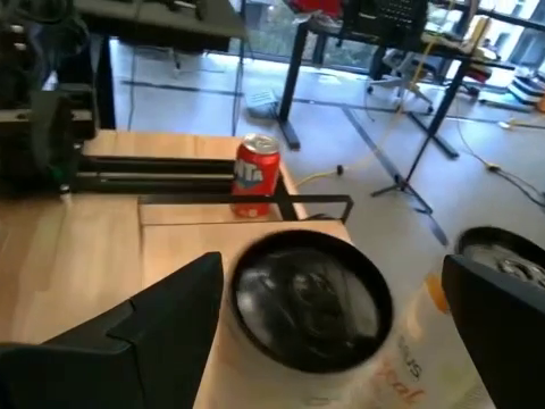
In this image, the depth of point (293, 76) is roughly 2.580 meters.
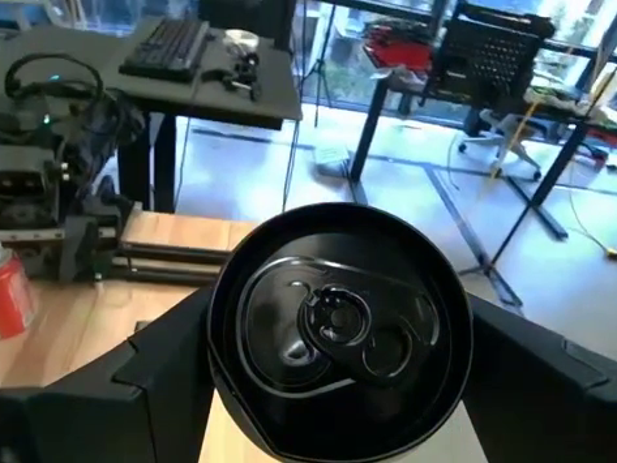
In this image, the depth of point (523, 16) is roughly 1.967 meters.
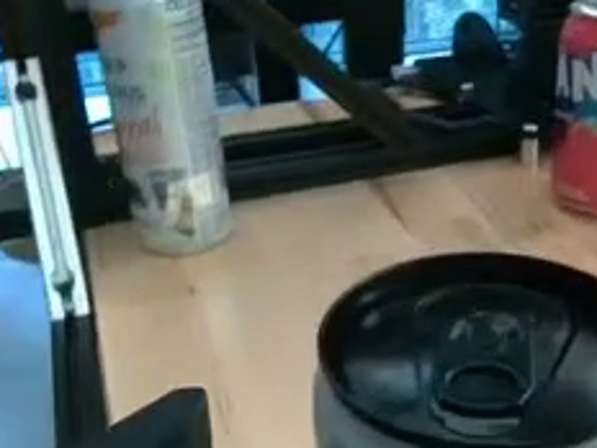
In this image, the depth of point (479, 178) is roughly 0.579 meters.
